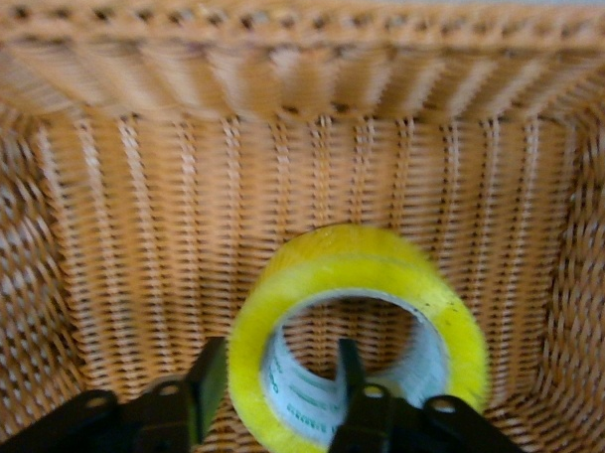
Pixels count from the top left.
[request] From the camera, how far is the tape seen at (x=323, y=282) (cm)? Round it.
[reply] 16
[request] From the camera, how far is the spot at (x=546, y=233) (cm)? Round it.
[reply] 21
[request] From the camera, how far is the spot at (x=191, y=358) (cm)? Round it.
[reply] 22
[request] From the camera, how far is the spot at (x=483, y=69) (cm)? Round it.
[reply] 15
